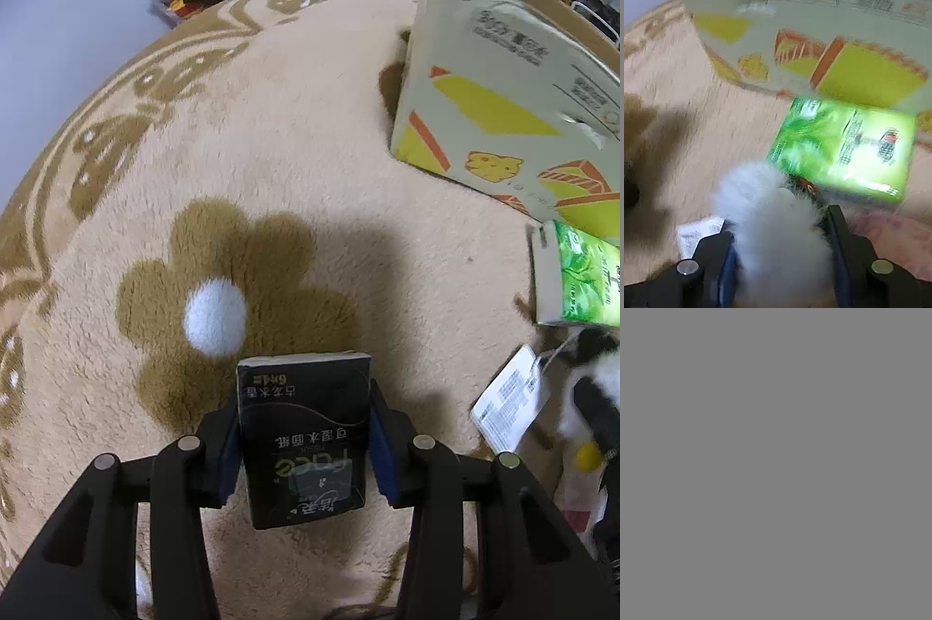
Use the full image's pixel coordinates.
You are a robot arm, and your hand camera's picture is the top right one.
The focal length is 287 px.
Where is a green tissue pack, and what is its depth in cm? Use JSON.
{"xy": [845, 151], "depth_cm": 14.2}
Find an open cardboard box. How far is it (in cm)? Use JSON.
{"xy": [878, 36], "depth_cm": 12.0}
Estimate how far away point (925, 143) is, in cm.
16.2
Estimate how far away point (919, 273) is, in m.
0.111
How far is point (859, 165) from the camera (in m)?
0.136
